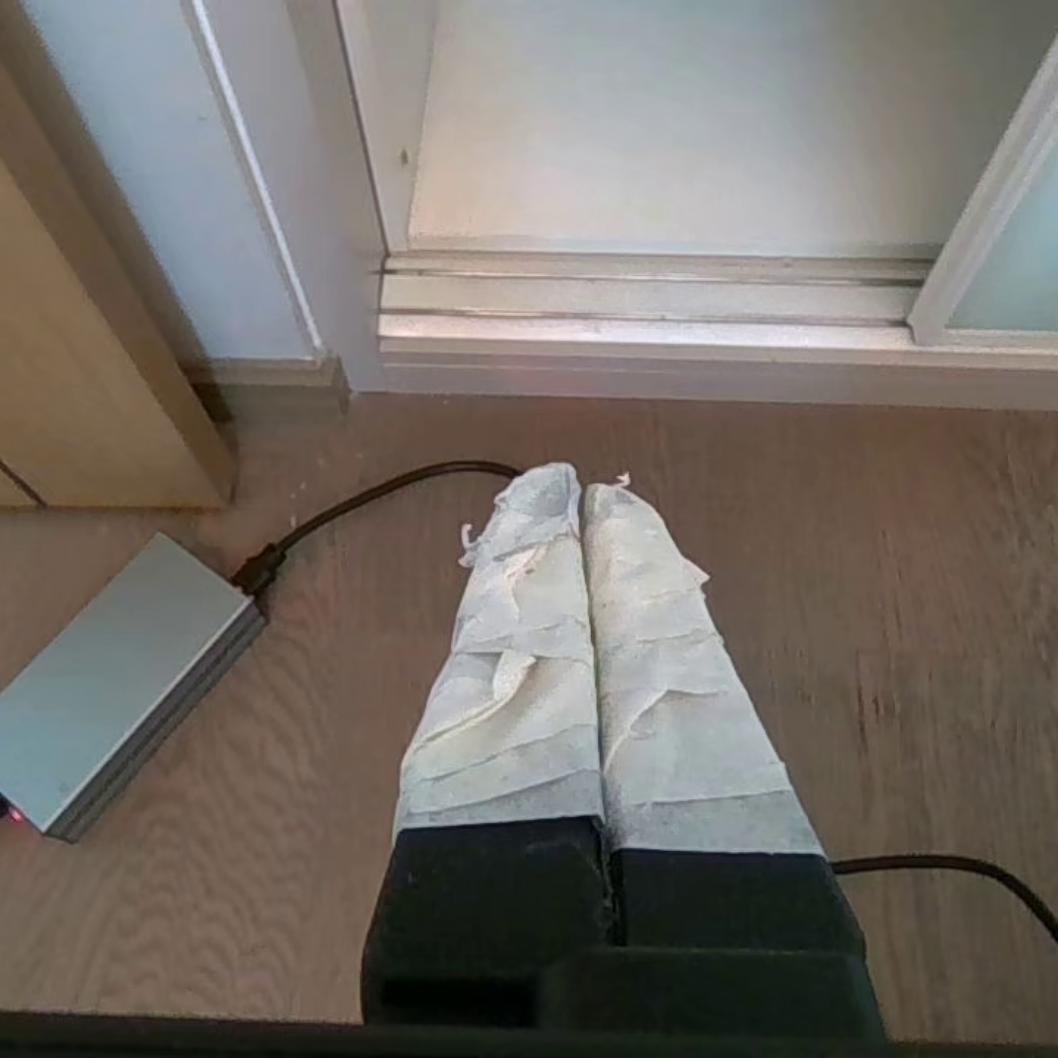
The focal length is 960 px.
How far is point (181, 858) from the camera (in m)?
0.69
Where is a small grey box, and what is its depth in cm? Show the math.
Pixel: (84, 714)
Edge pixels: (7, 798), (218, 577)
Span in pixels = √((218 - 7)² + (798 - 577)²) = 306 px
Actual span ≈ 20.6 cm
Distance = focal length × actual span / span in pixels = 960 × 20.6 / 306 = 64.6 cm
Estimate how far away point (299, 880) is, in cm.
67.6
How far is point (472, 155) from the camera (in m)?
0.87
